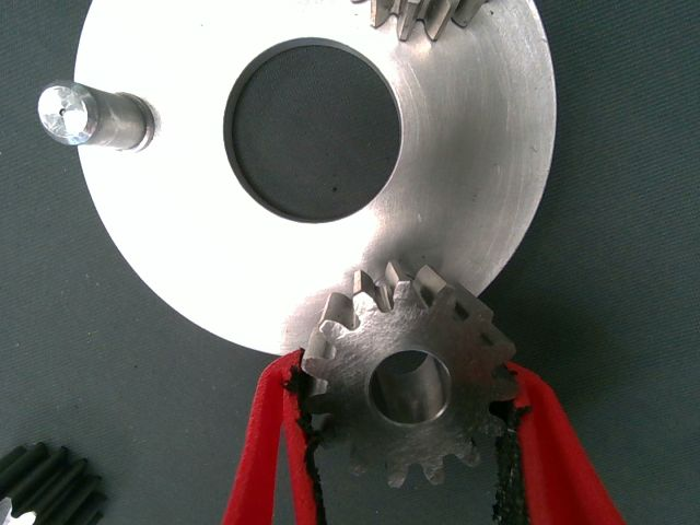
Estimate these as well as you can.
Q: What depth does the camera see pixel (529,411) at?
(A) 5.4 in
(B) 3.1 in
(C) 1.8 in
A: (B) 3.1 in
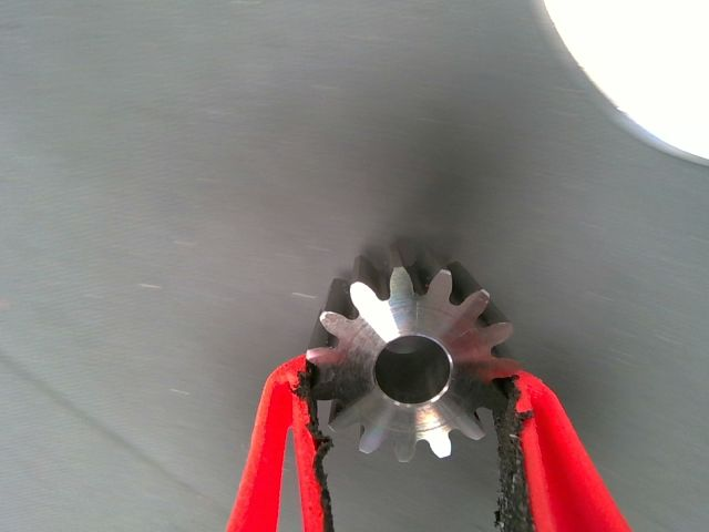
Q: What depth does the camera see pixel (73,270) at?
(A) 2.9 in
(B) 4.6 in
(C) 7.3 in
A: (B) 4.6 in
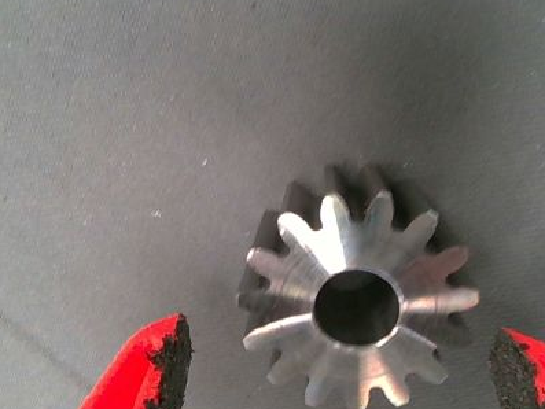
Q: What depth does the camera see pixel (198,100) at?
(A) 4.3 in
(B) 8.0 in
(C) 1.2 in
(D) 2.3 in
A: (A) 4.3 in
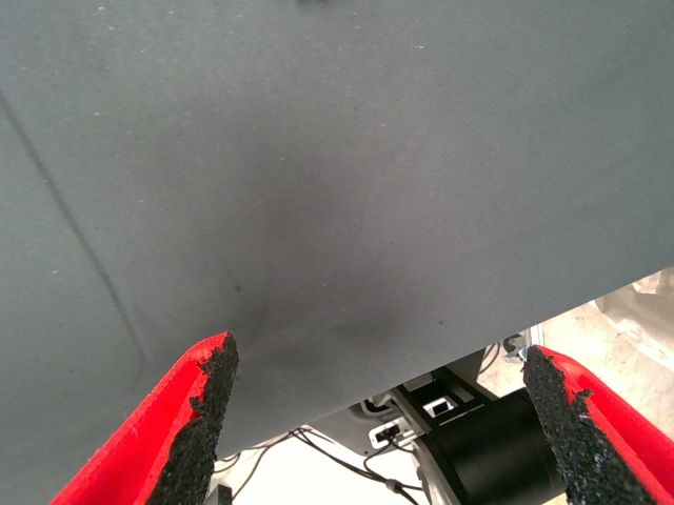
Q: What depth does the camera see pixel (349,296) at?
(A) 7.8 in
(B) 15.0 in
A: (A) 7.8 in
